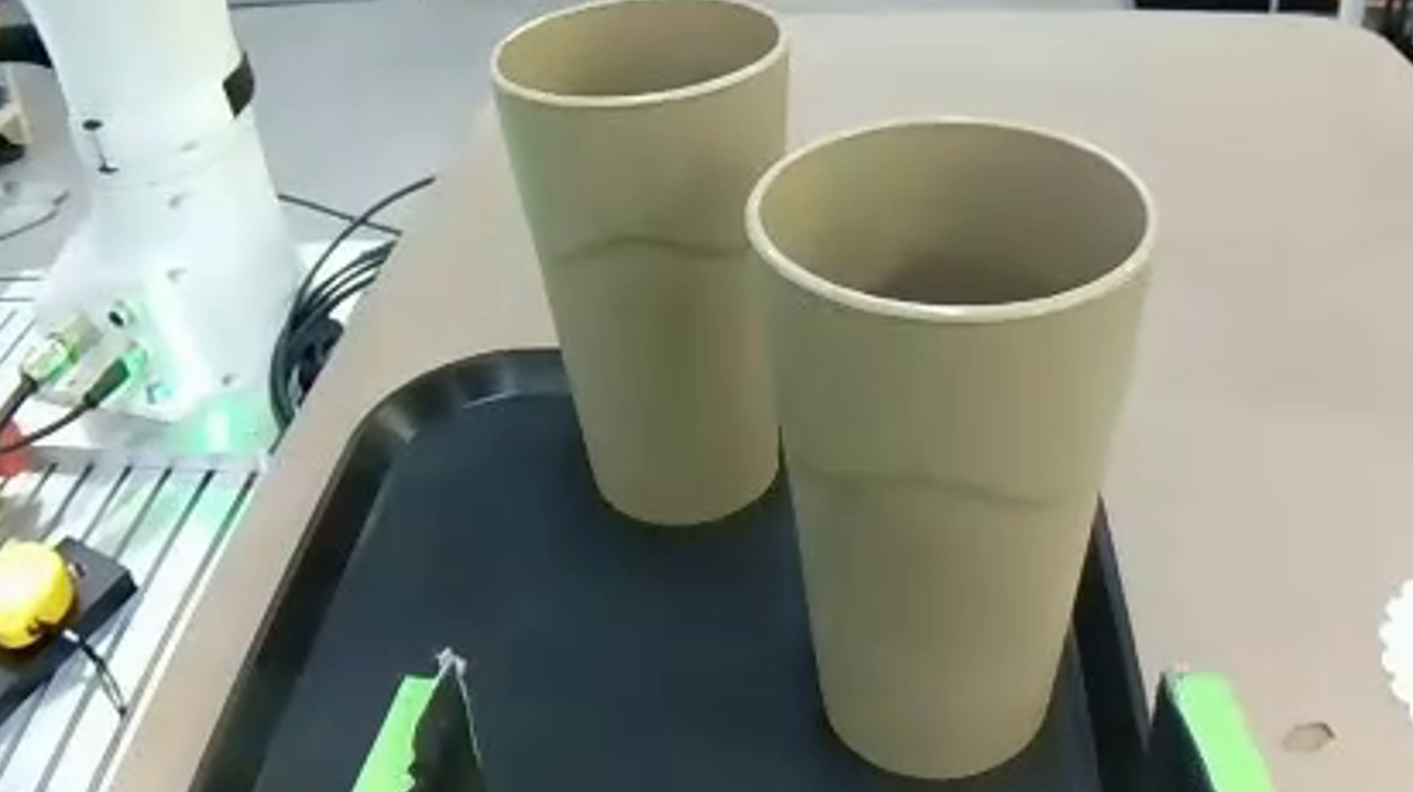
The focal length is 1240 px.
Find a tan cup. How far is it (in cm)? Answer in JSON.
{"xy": [951, 262], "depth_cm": 30.1}
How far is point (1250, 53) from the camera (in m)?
0.74
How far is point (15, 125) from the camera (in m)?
2.89
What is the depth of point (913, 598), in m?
0.27
